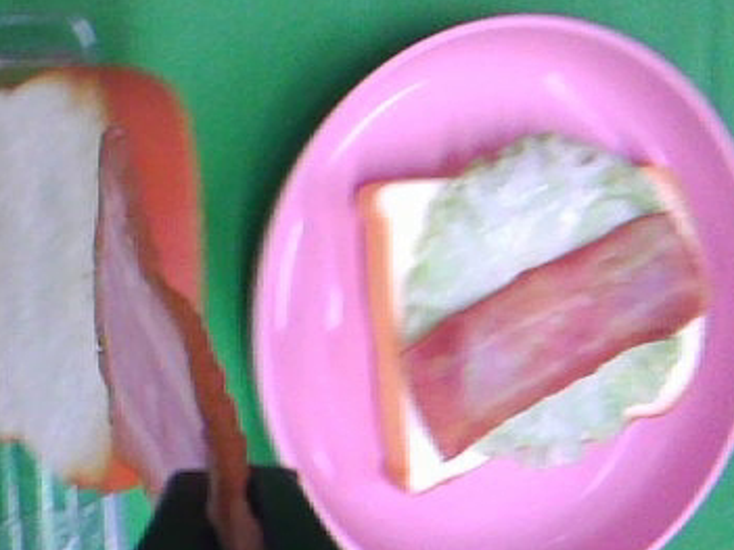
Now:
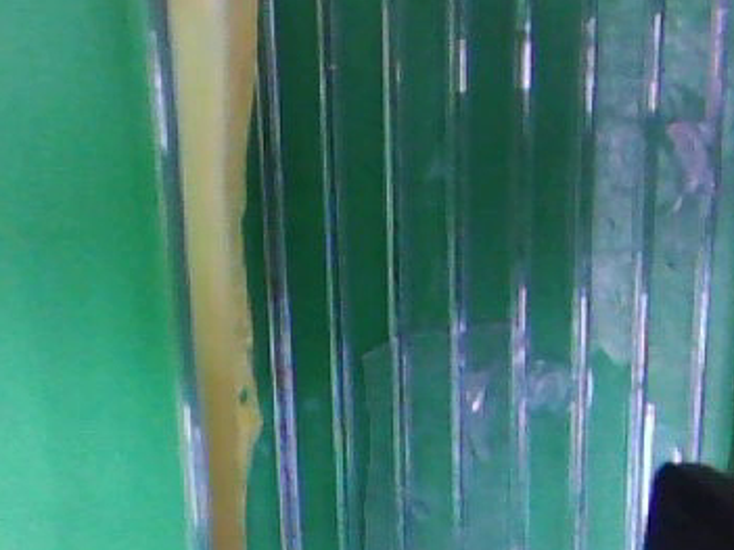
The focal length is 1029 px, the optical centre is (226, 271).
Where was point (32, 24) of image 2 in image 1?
out of view
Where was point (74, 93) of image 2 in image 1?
out of view
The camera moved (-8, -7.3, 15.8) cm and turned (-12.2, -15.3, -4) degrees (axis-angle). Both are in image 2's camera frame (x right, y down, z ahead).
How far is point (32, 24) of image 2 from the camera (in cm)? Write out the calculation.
Same point in image 1: out of view, so can't triangulate
Depth by eye ≈ 17.4 cm
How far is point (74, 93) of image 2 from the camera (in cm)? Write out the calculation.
Same point in image 1: out of view, so can't triangulate
Depth by eye ≈ 17.8 cm
